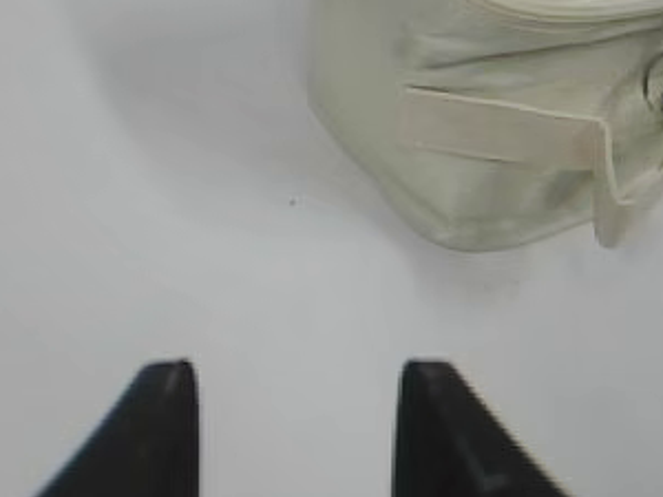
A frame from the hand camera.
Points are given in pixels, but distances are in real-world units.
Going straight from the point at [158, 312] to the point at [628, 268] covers 192 millimetres.
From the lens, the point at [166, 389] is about 109 millimetres away.
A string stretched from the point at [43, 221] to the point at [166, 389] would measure 363 millimetres.
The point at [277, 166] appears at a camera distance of 485 millimetres.
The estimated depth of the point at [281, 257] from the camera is 450 millimetres.
